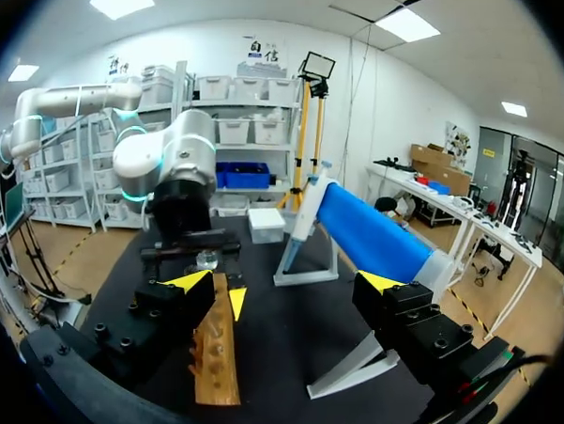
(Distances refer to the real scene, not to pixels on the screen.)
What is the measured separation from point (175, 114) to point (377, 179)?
9.099 feet

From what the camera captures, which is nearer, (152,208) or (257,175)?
(152,208)

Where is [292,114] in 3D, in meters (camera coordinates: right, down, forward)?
(0.113, -1.091, 2.028)

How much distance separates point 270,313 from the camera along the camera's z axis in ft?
1.240

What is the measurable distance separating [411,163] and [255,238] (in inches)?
130.44

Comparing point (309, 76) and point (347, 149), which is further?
point (347, 149)

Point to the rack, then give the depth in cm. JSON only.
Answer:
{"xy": [216, 346], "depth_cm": 21.6}

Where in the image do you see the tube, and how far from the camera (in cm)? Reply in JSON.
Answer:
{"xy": [206, 259], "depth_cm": 46.9}

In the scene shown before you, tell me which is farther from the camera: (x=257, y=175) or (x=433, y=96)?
(x=433, y=96)

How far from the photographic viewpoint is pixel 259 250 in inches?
23.21

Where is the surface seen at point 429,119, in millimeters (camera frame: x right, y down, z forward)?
(2667, -1635, 2555)

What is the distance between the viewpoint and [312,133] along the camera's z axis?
2292 mm

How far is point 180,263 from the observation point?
19.28 inches

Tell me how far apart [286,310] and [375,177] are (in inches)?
109.91

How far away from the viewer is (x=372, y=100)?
228.0 cm

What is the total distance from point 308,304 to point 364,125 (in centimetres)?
269.1

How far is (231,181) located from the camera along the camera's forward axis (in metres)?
1.789

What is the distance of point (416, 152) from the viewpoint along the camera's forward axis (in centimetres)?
250.7

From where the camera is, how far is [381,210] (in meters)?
1.712
